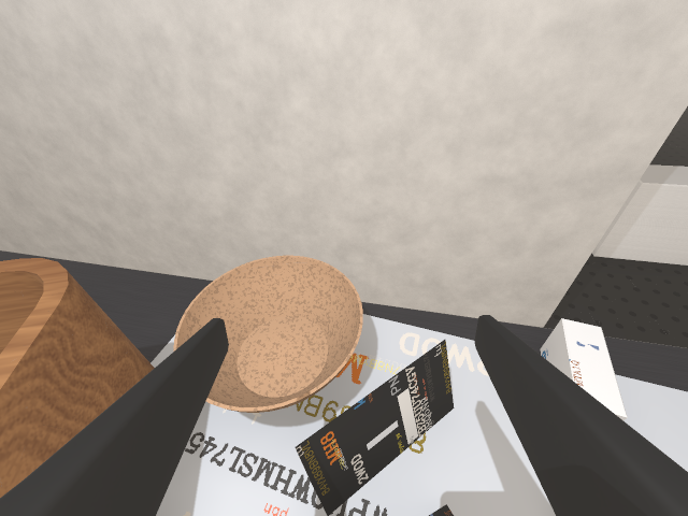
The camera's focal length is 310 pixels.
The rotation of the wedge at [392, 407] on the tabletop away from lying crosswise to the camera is 34 degrees.
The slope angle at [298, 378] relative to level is 0 degrees.
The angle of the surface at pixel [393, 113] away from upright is 0 degrees.
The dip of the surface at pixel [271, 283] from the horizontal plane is 60 degrees.
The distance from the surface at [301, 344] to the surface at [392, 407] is 87 millimetres.
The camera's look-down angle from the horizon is 42 degrees.
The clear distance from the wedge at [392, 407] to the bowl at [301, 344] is 19 millimetres.
